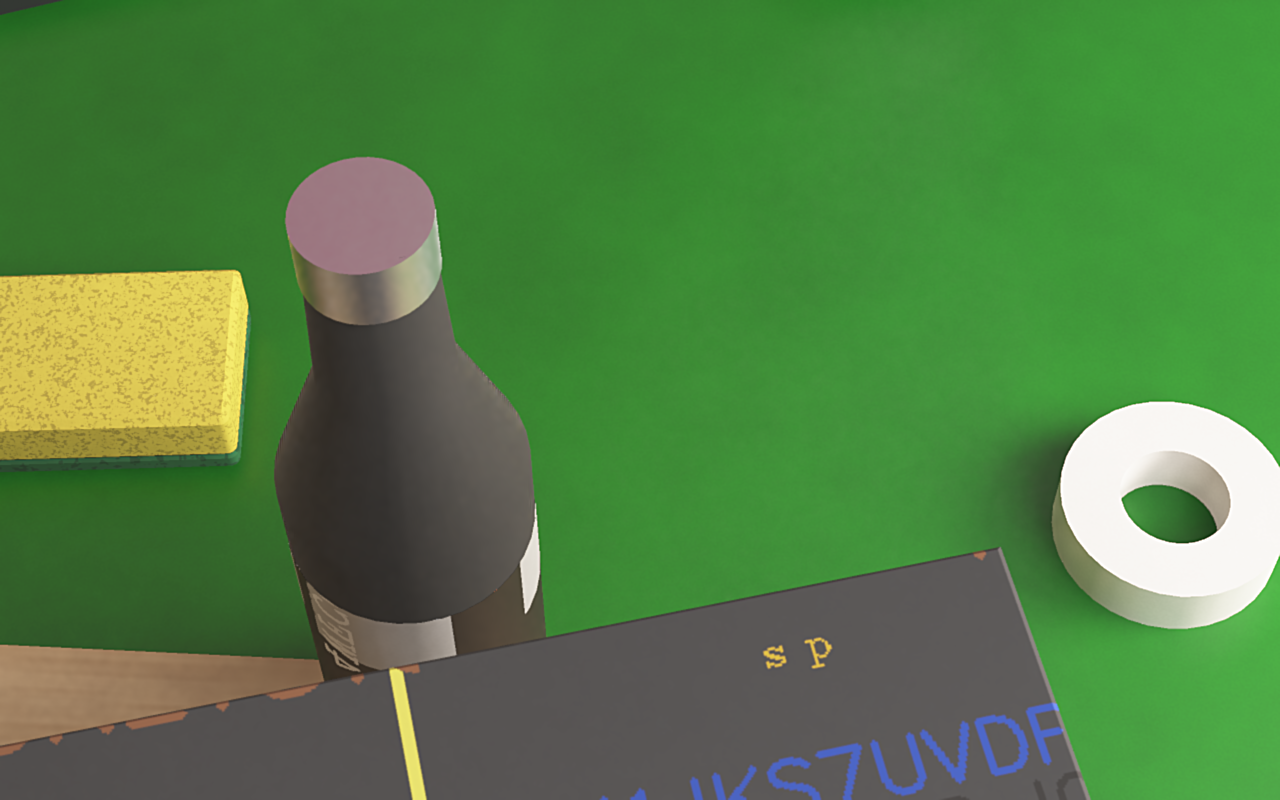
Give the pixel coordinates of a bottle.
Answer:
(398, 442)

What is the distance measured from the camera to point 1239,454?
68.9cm

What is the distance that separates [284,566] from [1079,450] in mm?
237

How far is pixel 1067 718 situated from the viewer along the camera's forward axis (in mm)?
662

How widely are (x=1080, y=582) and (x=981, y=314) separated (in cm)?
10.1

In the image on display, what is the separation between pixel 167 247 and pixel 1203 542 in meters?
0.34

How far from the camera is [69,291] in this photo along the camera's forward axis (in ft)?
2.35

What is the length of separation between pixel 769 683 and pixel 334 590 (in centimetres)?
21.3

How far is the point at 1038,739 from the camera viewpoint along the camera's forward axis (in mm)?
347

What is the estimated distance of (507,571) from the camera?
554 millimetres

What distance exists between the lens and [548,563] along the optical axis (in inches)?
27.23

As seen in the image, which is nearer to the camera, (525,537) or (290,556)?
(525,537)

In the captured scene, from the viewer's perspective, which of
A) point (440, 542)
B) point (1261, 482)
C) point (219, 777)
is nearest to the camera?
point (219, 777)

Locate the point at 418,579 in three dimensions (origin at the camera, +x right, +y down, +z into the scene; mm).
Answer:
(-50, 41, 533)

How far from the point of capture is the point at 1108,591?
675 mm

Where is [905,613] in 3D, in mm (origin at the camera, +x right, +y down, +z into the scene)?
(41, 33, 359)

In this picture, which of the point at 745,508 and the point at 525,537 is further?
the point at 745,508

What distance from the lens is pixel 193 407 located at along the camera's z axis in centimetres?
69.3
